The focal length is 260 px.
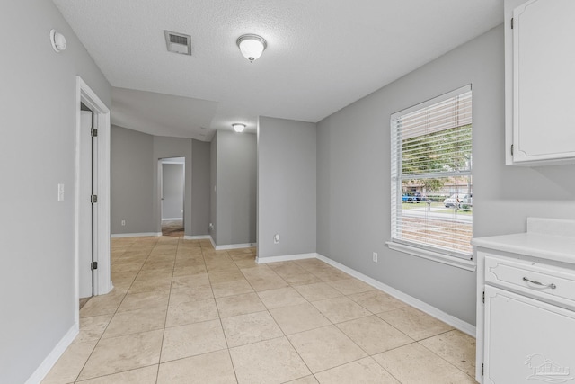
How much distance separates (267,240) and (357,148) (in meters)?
2.10

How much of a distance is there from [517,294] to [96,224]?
367 centimetres

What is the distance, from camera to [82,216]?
9.30ft

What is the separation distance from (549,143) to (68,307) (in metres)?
3.44

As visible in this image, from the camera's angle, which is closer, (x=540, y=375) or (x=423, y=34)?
(x=540, y=375)

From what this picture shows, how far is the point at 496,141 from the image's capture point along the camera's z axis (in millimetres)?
1995

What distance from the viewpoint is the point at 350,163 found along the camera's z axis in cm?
376

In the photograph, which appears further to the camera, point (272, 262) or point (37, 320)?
point (272, 262)

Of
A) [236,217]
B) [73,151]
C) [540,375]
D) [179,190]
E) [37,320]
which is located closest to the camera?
[540,375]

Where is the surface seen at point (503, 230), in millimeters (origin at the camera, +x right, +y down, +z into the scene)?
(1601, 286, 1938)

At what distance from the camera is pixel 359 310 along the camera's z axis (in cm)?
261

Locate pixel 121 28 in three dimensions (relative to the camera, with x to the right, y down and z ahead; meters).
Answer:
(-1.32, -1.30, 2.08)

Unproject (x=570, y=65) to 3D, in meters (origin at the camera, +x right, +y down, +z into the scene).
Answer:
(1.54, -0.69, 1.42)

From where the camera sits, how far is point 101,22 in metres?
2.01

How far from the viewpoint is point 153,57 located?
8.27ft

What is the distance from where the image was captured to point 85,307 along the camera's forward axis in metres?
2.65

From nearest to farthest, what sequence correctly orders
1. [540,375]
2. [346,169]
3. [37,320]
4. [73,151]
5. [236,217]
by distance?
[540,375], [37,320], [73,151], [346,169], [236,217]

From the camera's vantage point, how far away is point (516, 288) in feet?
4.42

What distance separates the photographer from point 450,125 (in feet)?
7.86

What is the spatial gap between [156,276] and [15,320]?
237cm

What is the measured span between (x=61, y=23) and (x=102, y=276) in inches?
97.4

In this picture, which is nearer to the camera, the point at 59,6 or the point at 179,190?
the point at 59,6

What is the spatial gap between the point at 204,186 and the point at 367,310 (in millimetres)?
5220
